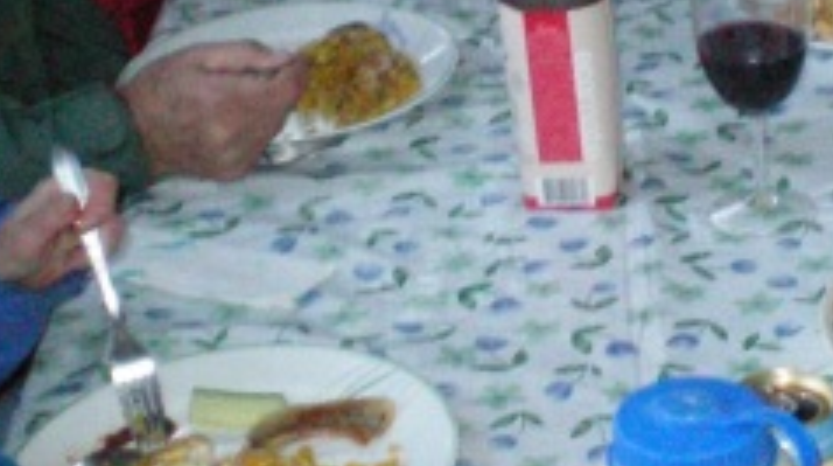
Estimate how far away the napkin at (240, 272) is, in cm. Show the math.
Opposite edges: (124, 257), (319, 287)
Real span ≈ 16.2 cm
Apparent span = √((319 − 124)² + (287 − 257)²) = 197 px
Focal length ≈ 1960 px
Distance = focal length × real span ÷ apparent span = 1960 × 16.2 ÷ 197 = 161.2 cm
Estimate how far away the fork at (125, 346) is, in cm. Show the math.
Opposite edges: (71, 152), (154, 448)
Real span ≈ 21.9 cm
Apparent span = √((154 − 71)² + (448 − 152)²) = 307 px
Distance = focal length × real span ÷ apparent span = 1960 × 21.9 ÷ 307 = 139.8 cm
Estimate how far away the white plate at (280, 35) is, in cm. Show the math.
Opposite edges: (133, 69), (459, 54)
Real span ≈ 33.5 cm
Apparent span = √((459 − 133)² + (69 − 54)²) = 326 px
Distance = focal length × real span ÷ apparent span = 1960 × 33.5 ÷ 326 = 201.4 cm
